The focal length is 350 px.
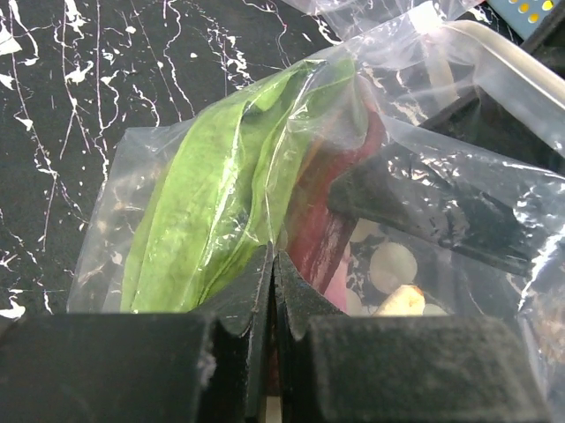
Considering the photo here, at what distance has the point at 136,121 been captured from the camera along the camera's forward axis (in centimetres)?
23.4

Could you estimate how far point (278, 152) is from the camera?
0.164m

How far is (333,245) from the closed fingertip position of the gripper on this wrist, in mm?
34

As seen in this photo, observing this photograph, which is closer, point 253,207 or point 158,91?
point 253,207

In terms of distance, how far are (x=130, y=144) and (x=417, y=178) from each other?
17.9 cm

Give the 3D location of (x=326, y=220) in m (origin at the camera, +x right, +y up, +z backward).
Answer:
(0.024, -0.003, -0.165)

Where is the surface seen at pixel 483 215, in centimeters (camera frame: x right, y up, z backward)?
(7.8, -0.1, -13.0)

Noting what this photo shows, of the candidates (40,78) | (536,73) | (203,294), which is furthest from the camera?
(40,78)

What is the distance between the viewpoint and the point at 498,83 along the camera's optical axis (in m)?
0.114

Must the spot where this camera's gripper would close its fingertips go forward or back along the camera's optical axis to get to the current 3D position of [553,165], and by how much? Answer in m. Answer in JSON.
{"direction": "back", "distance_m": 0.026}

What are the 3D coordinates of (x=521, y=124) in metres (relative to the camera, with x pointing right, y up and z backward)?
(0.087, 0.032, -0.121)

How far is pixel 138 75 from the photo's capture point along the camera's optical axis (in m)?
0.245

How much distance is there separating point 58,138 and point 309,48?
20.7 centimetres

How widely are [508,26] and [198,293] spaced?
0.451 metres

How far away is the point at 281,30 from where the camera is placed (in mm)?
294

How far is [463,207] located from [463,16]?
0.339 metres

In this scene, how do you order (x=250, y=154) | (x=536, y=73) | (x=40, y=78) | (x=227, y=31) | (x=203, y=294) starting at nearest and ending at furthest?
1. (x=536, y=73)
2. (x=203, y=294)
3. (x=250, y=154)
4. (x=40, y=78)
5. (x=227, y=31)

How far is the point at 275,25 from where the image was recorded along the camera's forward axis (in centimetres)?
29.4

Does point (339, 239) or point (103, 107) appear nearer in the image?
point (339, 239)

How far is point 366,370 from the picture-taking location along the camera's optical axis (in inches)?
1.19

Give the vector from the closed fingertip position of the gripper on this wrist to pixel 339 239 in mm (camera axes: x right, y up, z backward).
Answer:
(32, 7, -16)

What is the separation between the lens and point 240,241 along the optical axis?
14.4 centimetres

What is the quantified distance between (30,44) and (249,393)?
0.277 meters

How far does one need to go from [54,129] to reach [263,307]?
205 mm

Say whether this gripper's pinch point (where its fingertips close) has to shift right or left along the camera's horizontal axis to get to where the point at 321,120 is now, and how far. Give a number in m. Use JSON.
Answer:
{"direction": "right", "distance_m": 0.025}

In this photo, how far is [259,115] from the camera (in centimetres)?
16.7
